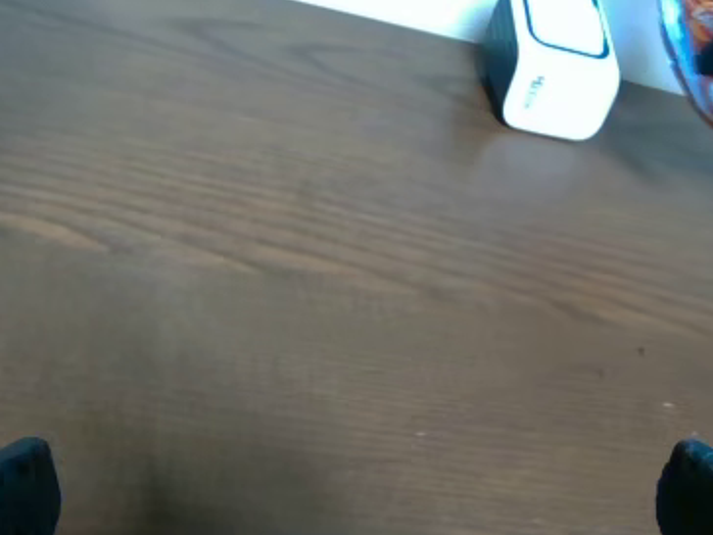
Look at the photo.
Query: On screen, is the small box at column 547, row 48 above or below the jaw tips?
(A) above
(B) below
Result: A
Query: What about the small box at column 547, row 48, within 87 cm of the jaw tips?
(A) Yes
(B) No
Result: A
